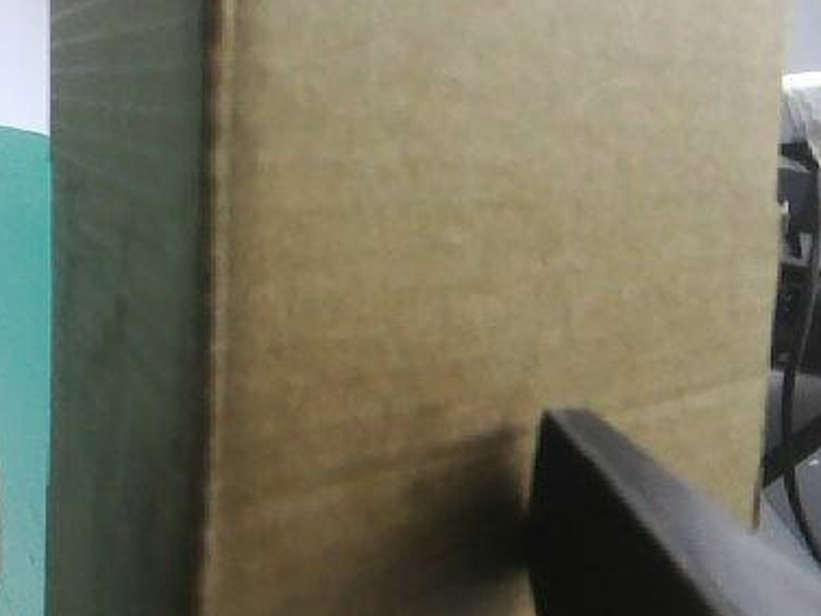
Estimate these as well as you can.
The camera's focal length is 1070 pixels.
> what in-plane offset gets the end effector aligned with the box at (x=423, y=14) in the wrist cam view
right: 15 mm; up: 52 mm
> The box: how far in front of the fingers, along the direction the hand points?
about 8 mm
